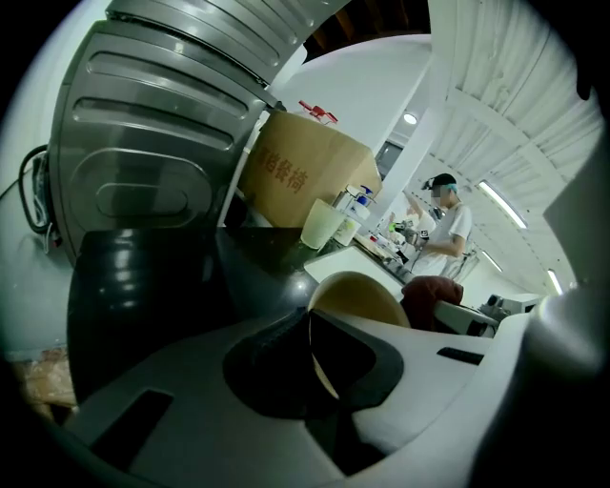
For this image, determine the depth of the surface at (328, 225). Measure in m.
It's about 0.314 meters away.
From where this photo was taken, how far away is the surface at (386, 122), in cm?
That's 79.0 centimeters.
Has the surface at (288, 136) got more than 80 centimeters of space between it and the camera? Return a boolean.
false
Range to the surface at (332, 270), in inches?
The camera is 12.3 inches from the surface at (332, 270).
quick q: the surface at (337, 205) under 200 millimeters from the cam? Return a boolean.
false
